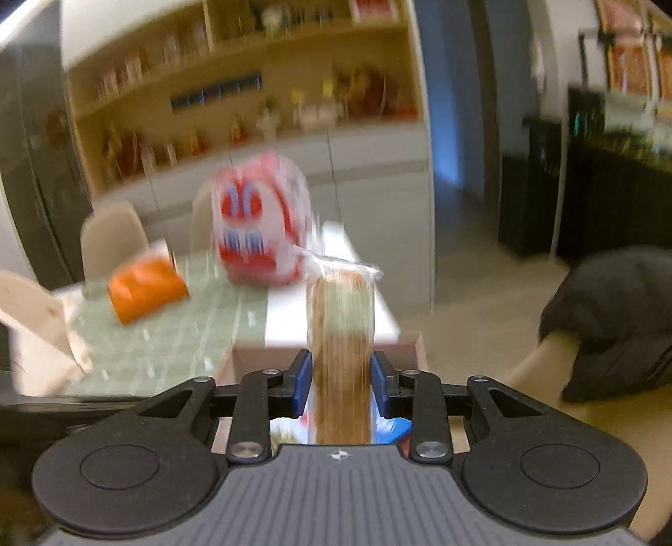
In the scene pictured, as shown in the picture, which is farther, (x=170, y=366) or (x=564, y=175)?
(x=564, y=175)

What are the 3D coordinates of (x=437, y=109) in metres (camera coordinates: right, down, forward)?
(1.015, -1.808, 2.772)

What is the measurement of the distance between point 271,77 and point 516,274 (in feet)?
6.004

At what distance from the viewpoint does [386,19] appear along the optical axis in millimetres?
942

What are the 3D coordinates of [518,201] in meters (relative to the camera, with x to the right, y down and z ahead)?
(1.192, -0.547, 1.788)

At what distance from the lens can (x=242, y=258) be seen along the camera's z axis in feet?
1.685

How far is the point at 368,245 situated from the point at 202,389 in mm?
1379

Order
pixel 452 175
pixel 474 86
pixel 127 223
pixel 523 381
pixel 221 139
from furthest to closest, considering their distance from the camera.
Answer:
pixel 452 175, pixel 474 86, pixel 221 139, pixel 127 223, pixel 523 381

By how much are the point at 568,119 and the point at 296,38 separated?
1.609m

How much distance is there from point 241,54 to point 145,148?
0.674 meters

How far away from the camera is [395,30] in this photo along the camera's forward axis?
1022 mm

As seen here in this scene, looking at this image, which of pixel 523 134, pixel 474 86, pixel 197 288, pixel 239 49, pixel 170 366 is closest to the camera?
pixel 170 366

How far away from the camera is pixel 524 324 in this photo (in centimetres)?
142.5

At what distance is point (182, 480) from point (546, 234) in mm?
2345

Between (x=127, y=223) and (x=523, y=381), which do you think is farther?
(x=127, y=223)

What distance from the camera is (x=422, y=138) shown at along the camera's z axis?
1198 mm

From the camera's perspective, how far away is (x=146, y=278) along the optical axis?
0.502m

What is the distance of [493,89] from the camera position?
216.1cm

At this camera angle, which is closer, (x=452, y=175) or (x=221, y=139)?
(x=221, y=139)

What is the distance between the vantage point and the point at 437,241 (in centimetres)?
230.2

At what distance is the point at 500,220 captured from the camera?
2045mm

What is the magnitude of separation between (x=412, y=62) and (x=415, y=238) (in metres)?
0.802

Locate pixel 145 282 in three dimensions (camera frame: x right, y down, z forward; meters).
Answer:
(-0.356, -0.002, 0.499)
